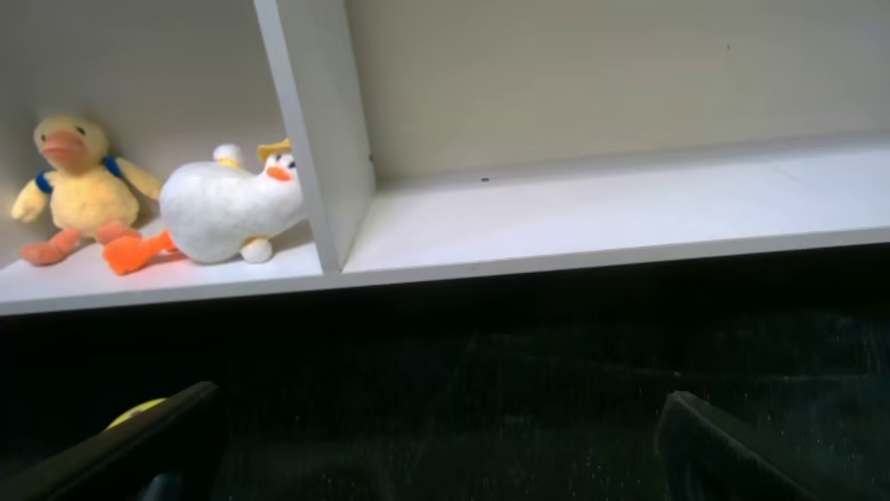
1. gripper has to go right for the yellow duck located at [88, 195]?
No.
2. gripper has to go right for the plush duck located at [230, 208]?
No.
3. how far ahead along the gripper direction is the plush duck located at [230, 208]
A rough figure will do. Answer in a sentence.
Along the tool axis, the plush duck located at [230, 208] sits beyond the tool tip by 0.22 meters.
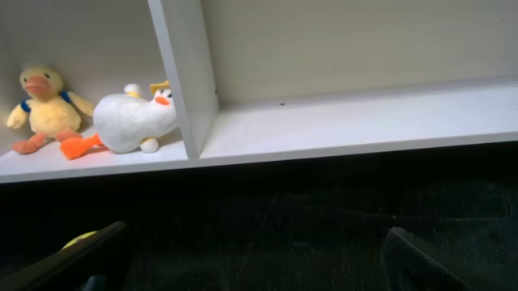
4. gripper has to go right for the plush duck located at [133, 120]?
No.
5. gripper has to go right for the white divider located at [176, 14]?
No.
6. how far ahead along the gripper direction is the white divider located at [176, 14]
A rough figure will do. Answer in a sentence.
Along the tool axis, the white divider located at [176, 14] sits beyond the tool tip by 0.24 meters.
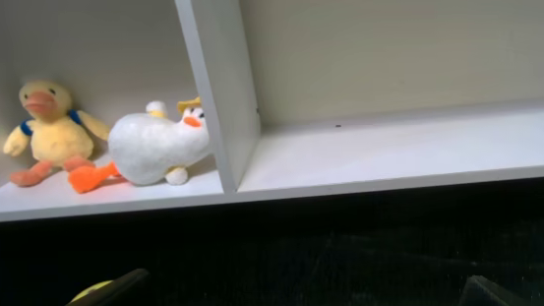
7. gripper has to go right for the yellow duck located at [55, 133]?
No.
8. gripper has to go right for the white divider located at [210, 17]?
No.
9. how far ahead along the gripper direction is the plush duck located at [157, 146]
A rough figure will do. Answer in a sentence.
Along the tool axis, the plush duck located at [157, 146] sits beyond the tool tip by 0.22 meters.
